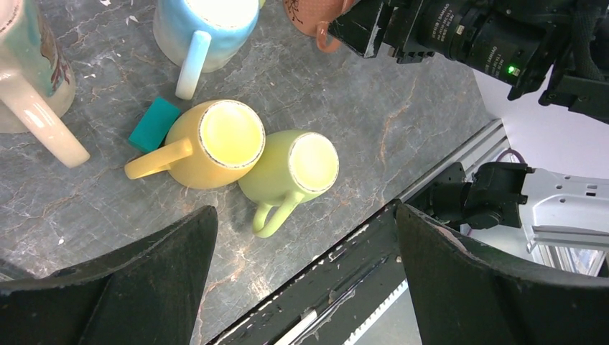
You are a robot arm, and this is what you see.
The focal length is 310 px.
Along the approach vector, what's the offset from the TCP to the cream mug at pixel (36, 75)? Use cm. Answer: 9.4 cm
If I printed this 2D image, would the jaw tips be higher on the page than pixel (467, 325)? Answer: yes
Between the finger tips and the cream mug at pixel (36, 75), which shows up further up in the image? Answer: the cream mug at pixel (36, 75)
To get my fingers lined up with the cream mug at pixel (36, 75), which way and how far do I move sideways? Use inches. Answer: left: 6.7 in
